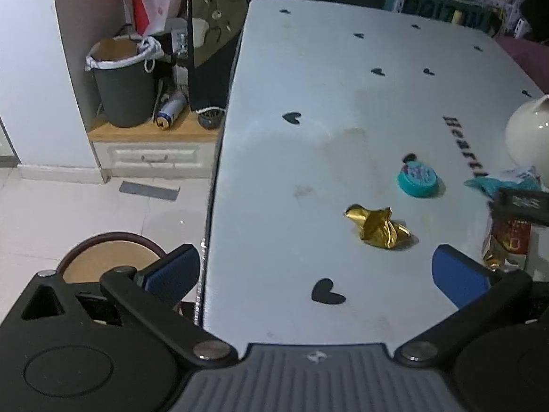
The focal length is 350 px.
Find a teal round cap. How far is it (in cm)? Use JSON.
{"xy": [418, 179], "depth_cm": 40.6}
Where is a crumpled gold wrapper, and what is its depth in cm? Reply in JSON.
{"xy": [378, 227], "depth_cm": 35.1}
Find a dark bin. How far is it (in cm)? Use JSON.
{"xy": [121, 86], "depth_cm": 101.8}
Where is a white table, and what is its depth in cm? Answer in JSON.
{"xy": [355, 86], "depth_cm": 56.8}
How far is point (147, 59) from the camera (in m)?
1.03
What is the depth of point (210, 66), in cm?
109.7
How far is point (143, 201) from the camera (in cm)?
122.0
